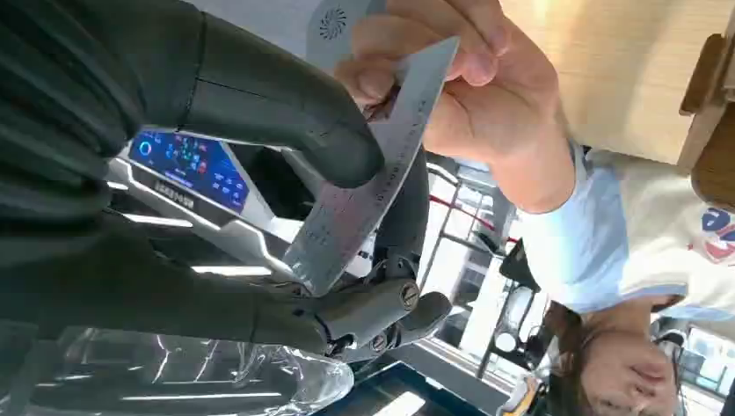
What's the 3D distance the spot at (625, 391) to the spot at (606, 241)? About 23.6 centimetres apart.
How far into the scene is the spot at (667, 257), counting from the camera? 58.1 centimetres from the camera.
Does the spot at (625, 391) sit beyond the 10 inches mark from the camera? yes
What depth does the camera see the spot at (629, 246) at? 58.3 centimetres.
